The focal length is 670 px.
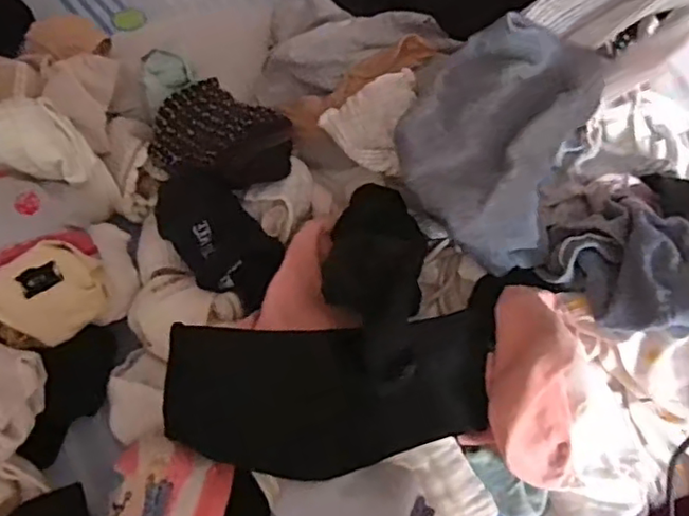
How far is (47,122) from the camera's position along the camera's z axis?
426 millimetres

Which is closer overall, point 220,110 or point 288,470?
point 288,470

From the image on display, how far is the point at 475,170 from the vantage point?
475mm

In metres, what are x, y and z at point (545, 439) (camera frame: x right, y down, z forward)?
(0.136, 0.123, 0.451)

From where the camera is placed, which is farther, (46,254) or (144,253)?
(144,253)

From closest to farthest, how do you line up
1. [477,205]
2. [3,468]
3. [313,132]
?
[3,468]
[477,205]
[313,132]

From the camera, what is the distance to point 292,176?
1.665 feet

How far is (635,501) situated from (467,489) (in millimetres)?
119

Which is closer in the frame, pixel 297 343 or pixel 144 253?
pixel 297 343

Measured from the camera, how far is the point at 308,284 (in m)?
0.46

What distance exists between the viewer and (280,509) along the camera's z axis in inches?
16.74

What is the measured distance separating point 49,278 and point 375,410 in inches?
9.03

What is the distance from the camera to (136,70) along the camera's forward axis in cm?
55.3

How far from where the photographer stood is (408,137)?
1.569 ft

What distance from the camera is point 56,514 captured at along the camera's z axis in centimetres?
42.9

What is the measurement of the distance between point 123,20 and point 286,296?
0.35 metres

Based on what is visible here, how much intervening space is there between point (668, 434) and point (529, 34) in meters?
0.30

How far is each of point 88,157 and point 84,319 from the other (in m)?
0.11

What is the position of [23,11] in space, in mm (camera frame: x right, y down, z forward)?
(-290, -224, 604)

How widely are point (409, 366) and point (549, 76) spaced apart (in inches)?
9.14

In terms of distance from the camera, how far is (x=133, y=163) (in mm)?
499

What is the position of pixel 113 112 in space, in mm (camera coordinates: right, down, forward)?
(-188, -118, 542)

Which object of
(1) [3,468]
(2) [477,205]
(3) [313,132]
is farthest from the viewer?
(3) [313,132]
